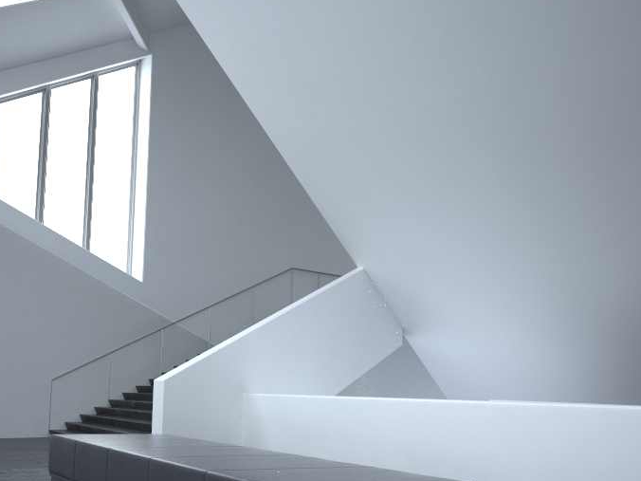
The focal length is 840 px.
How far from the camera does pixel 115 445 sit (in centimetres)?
816

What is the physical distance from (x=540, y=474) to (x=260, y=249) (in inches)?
625

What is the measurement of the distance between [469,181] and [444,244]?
2.30 meters

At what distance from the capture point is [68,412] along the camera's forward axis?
18.5 m

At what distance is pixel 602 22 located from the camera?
7.86 meters

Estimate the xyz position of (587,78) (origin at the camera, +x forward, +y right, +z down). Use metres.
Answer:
(8.55, 2.62, -1.59)

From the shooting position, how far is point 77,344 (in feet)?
61.9

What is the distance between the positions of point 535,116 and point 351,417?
4.48 metres

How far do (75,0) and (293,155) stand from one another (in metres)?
6.52

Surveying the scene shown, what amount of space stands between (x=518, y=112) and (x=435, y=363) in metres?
10.2

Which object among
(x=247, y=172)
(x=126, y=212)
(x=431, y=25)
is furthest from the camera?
(x=247, y=172)

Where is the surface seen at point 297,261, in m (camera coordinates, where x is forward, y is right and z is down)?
(24.50, -0.68, 0.61)

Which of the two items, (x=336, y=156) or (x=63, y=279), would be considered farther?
(x=63, y=279)

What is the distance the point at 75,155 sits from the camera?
20.1 metres

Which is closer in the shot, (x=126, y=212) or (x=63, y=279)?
(x=63, y=279)

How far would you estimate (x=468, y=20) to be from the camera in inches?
359

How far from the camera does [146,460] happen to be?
22.6ft

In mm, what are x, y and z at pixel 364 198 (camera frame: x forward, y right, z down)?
(14705, 757, -718)

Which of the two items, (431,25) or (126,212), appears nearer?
(431,25)

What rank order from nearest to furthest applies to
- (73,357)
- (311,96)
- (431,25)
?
1. (431,25)
2. (311,96)
3. (73,357)

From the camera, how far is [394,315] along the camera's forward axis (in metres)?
18.4

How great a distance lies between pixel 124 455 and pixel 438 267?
8400 mm

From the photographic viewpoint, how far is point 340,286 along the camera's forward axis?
16768mm
